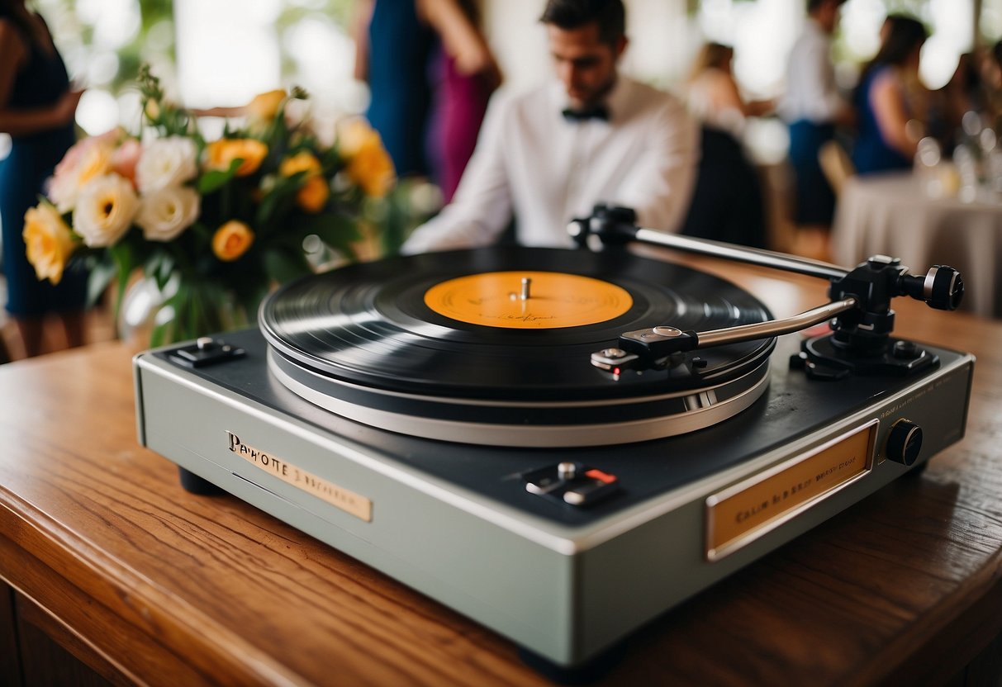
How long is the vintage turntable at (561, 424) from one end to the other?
449 millimeters

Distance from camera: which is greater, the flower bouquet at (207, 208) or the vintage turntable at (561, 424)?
The flower bouquet

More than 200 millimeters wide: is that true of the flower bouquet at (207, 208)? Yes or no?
Yes

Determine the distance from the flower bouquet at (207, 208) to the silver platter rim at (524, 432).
462 millimeters

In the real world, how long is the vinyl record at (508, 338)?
301 millimeters

